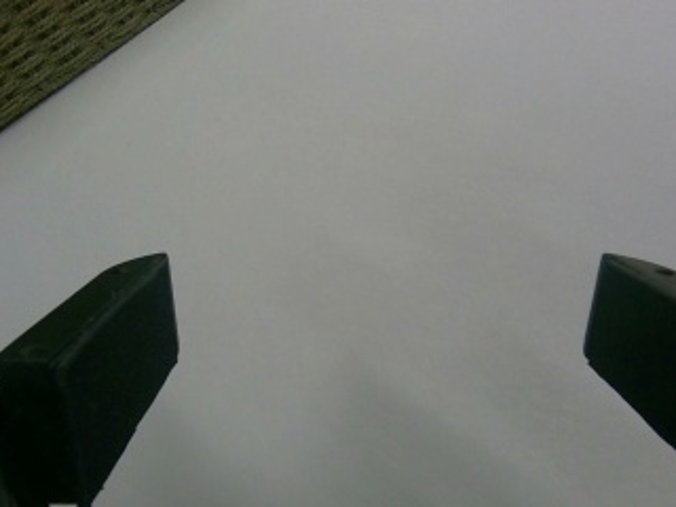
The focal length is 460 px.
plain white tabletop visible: yes
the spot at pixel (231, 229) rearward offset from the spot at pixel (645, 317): 16.6 centimetres
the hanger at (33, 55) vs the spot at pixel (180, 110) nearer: no hanger in this image
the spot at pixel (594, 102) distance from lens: 24.2 centimetres
